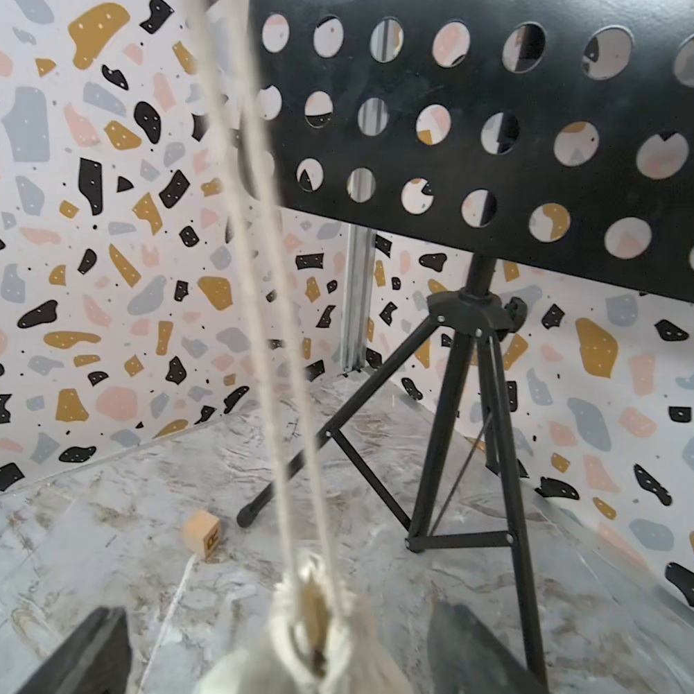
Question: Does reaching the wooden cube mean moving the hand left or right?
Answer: Left, that's it.

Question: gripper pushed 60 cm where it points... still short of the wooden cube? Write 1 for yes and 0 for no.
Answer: 0

